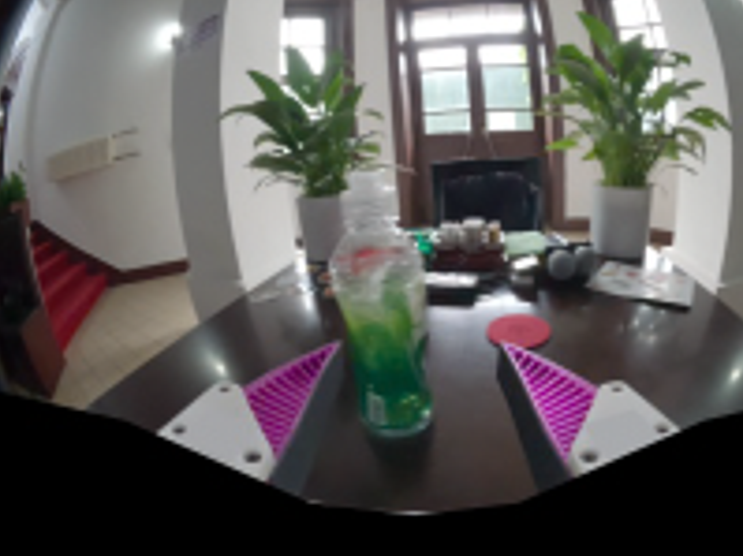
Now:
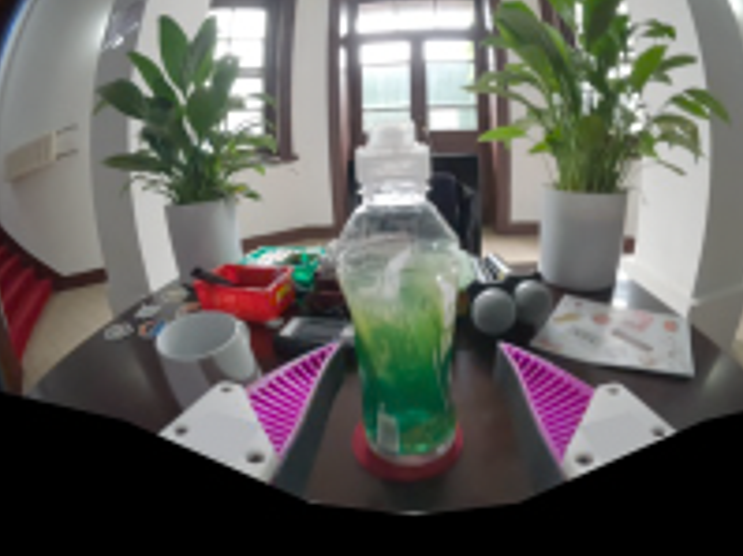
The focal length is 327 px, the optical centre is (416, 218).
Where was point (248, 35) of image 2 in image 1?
[308, 43]
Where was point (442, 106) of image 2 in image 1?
[499, 109]
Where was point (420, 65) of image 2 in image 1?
[476, 69]
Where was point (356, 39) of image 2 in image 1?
[414, 45]
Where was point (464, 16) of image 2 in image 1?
[515, 21]
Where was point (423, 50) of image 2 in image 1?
[478, 54]
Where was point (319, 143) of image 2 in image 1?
[384, 145]
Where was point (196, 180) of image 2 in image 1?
[326, 180]
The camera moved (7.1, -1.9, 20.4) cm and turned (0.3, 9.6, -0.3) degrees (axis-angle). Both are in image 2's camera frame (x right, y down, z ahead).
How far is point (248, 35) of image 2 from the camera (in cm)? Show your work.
Match in image 1: (308, 43)
Lens distortion: too large to triangulate
Depth by eye ≈ 272.9 cm
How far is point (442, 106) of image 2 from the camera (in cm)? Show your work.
Match in image 1: (499, 109)
Lens distortion: too large to triangulate
Depth by eye ≈ 316.5 cm
